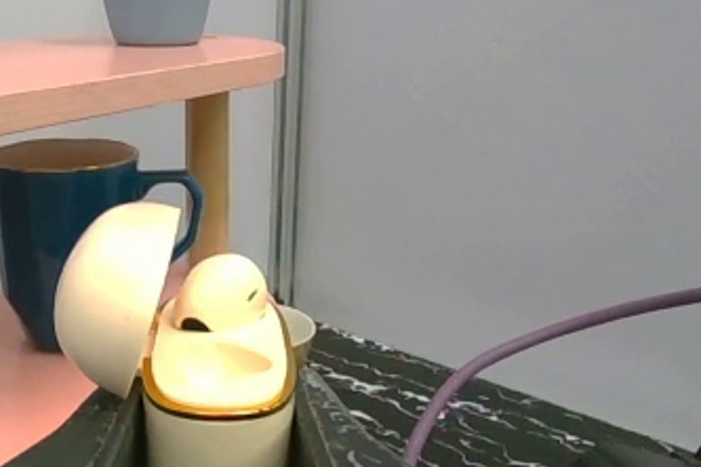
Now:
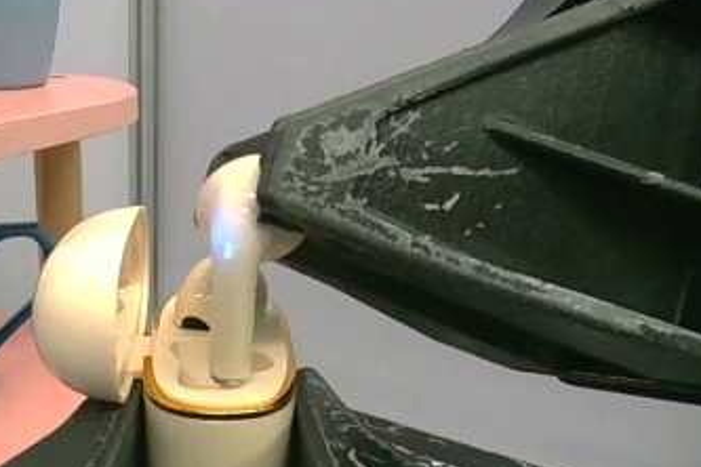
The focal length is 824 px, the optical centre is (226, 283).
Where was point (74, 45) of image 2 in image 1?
[225, 13]
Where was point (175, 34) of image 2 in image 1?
[323, 3]
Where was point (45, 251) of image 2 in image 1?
[193, 197]
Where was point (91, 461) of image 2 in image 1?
on the gripper
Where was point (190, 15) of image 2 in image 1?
out of view
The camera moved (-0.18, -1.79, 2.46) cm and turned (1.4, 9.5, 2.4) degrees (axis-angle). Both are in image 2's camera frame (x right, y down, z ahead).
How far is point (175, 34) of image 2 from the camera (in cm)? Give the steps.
Match in image 1: (323, 3)
Lens distortion: small
Corrected for the turn = (323, 3) rotated by (-1.4, -9.5, -2.4) degrees = (174, 26)
Shift in y = 26 - 34 = -8 px, too small to triangulate
Estimated depth ~ 94.2 cm
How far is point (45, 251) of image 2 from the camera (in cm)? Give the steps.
Match in image 1: (193, 197)
Lens distortion: small
Corrected for the turn = (193, 197) rotated by (-1.4, -9.5, -2.4) degrees = (51, 220)
Shift in y = 220 - 251 = -31 px
Pixels from centre = 220 - 283 = -63 px
Depth = (focal length * move down - pixels from centre * move ahead) / shift = (824 * (-1.79) - (-63) * 2.46) / (-31) = (-1474.96 - (-154.98)) / (-31) = -1319.98 / (-31) = 42.6 cm
